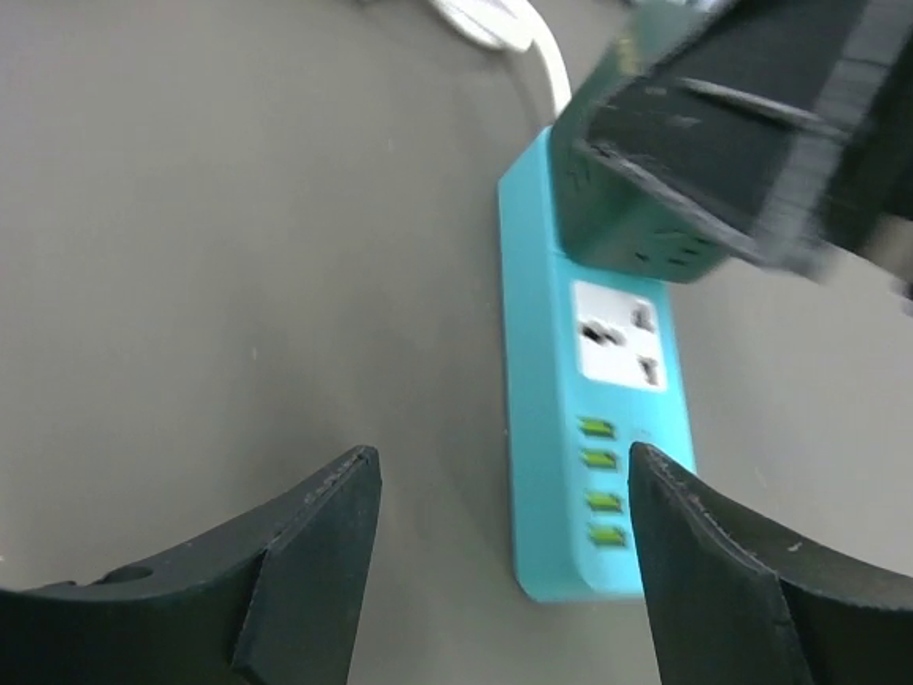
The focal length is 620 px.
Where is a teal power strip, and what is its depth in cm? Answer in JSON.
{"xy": [593, 385], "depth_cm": 18.8}
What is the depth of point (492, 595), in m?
0.181
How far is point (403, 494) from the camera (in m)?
0.180
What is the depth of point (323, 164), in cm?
20.7
